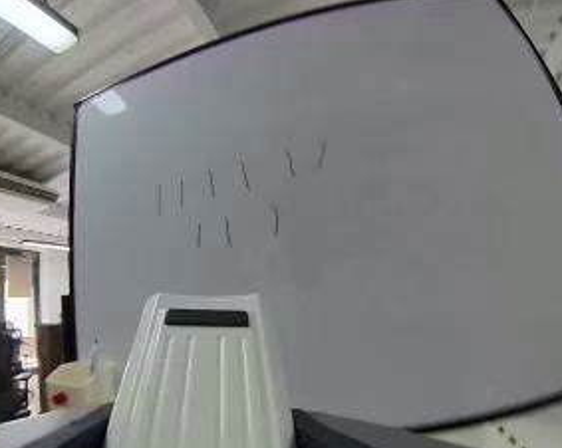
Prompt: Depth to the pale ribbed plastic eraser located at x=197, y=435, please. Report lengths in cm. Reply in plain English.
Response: Measured from the camera, the pale ribbed plastic eraser located at x=197, y=435 is 6.6 cm away.

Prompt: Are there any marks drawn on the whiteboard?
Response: Yes, there are short dark strokes on it.

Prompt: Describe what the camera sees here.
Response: A large whiteboard with two rows of short dark strokes fills most of the view, with a pale ribbed plastic object held in front of it and part of a room at the left.

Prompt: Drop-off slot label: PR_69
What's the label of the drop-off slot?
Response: The drop-off slot is labelled PR_69.

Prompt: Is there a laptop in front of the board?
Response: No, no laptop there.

